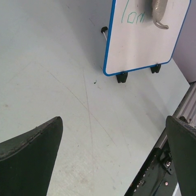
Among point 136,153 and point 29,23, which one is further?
point 136,153

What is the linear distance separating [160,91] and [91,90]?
0.261 metres

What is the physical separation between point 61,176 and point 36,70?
223mm

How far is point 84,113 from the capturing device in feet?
1.366

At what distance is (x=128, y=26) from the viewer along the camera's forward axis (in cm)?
40.4

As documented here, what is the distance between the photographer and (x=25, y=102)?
0.361m

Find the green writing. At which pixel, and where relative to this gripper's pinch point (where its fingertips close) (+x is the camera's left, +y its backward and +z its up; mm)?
(133, 17), offset (-69, -248, 205)

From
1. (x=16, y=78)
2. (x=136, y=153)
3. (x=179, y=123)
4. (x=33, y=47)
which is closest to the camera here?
(x=179, y=123)

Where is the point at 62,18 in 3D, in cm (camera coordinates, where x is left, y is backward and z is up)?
(8.9, -45.3, 20.1)

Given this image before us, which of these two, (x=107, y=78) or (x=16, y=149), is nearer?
(x=16, y=149)

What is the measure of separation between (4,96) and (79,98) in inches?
5.90

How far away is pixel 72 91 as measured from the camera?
41.6cm

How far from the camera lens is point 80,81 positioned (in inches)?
17.01

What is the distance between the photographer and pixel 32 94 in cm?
37.1

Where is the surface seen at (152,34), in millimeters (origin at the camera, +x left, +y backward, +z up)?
(-151, -468, 175)

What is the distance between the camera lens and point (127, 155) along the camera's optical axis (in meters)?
0.447

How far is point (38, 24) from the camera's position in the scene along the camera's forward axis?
0.417 m

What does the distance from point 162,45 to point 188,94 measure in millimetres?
260
